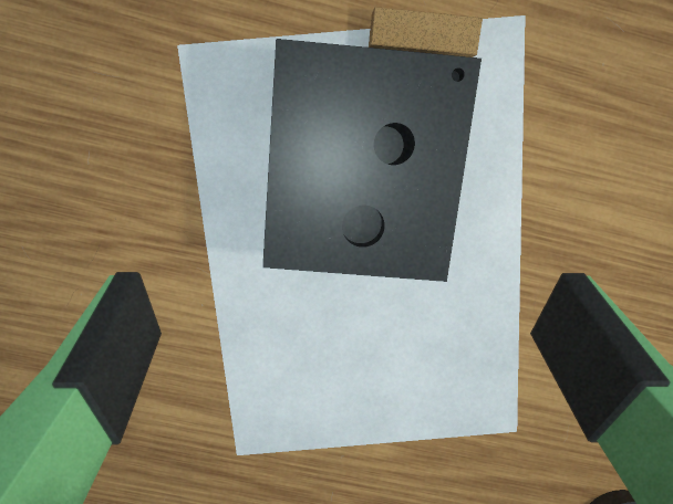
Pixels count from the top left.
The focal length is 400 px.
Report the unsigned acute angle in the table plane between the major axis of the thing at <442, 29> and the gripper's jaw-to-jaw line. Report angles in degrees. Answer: 5
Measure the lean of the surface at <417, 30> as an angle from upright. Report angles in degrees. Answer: 90
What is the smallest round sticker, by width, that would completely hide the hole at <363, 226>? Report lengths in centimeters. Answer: 4
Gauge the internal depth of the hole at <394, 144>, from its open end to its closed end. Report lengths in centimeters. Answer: 4
